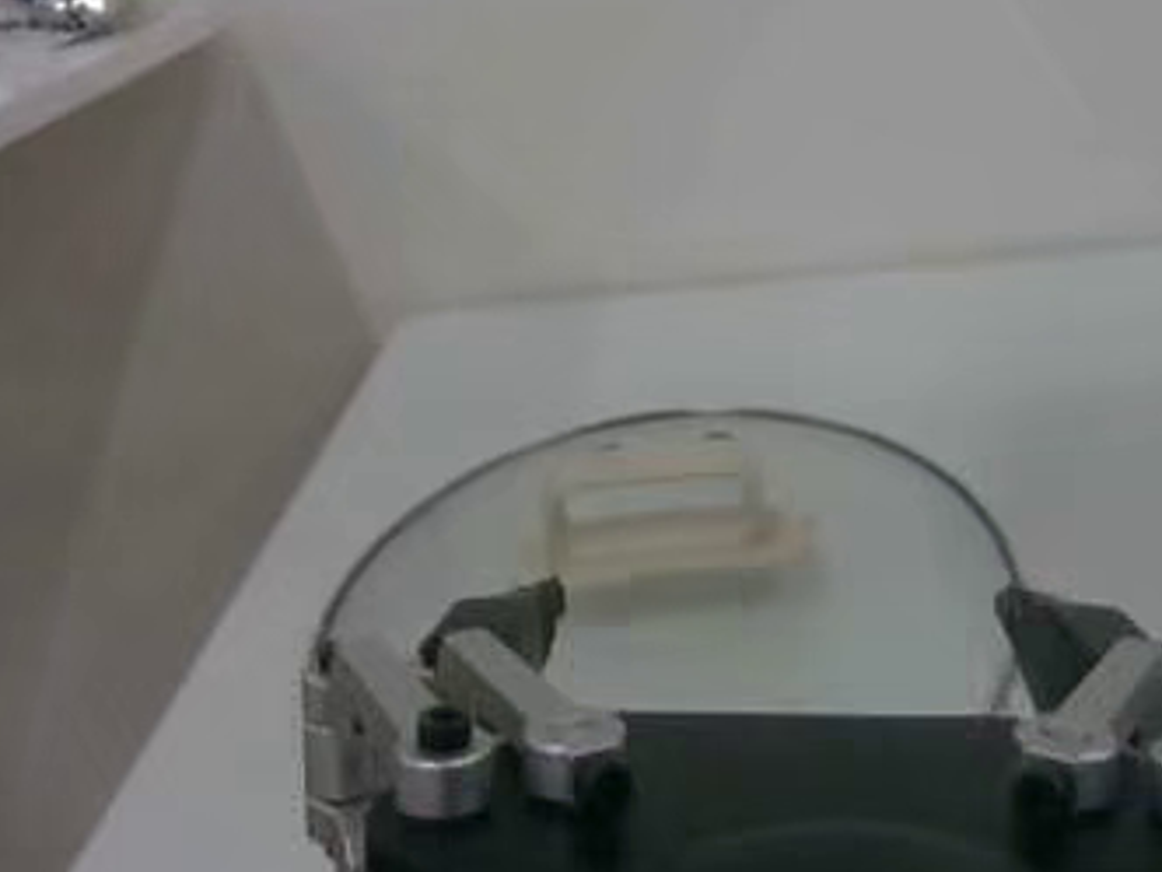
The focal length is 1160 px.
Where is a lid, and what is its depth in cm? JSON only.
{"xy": [785, 565], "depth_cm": 48.5}
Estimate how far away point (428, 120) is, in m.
0.712
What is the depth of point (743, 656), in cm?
44.1
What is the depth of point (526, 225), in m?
0.742
